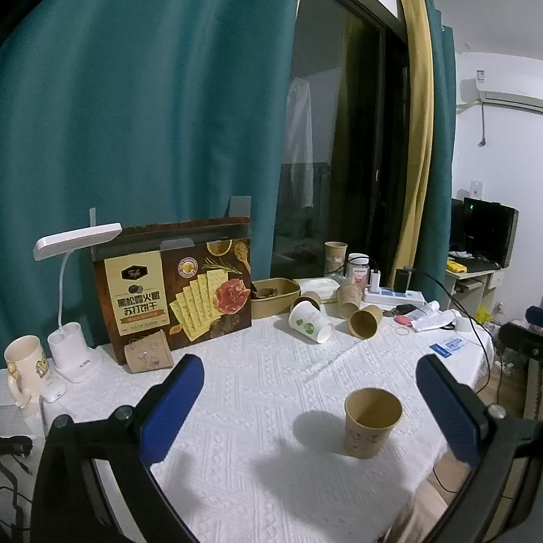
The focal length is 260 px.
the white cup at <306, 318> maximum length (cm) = 10.4
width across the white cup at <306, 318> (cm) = 6.2
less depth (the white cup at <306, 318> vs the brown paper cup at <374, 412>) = brown paper cup
